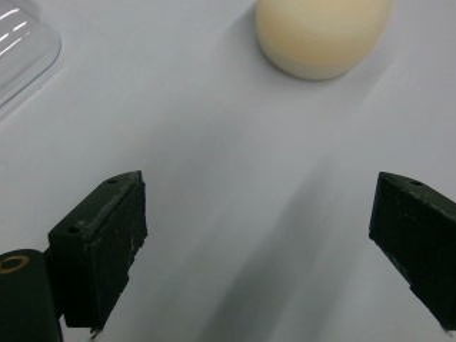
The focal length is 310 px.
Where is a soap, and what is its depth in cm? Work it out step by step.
Location: (319, 33)
Endpoints: (259, 39), (378, 39)
Size in the image = 378 - 259 = 119 px
Actual size ~ 5.8 cm
Distance = focal length * actual size / size in the image = 310 * 5.8 / 119 = 15.1 cm
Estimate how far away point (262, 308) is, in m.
0.133
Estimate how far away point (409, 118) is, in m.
0.167
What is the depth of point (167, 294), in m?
0.135
